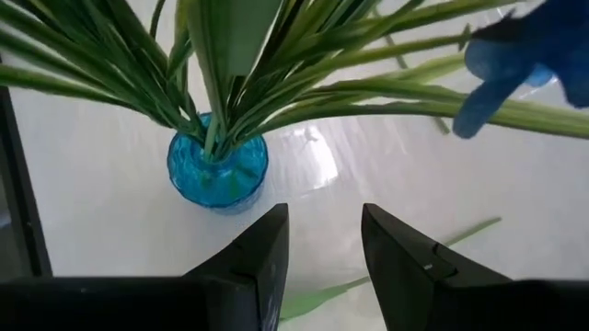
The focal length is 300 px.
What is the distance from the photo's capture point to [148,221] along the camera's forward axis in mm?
247

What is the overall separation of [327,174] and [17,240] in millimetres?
260

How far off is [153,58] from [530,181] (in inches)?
14.37

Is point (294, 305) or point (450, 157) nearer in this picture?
point (294, 305)

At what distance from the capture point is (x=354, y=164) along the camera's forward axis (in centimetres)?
28.5

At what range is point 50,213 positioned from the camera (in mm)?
238

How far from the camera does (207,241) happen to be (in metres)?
0.251

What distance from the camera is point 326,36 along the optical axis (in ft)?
0.269

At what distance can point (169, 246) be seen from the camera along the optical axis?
24.6 centimetres

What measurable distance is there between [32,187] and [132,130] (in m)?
0.089

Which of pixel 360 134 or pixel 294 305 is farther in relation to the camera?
pixel 360 134

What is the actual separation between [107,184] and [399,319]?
25.7 cm

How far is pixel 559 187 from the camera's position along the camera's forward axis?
1.027 ft

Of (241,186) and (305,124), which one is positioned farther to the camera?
(305,124)

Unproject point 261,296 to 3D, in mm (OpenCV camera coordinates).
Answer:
(-8, 27, 61)

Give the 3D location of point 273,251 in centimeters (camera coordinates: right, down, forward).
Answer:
(-0.6, 2.0, 7.1)

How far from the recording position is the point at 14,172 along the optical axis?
24.3cm
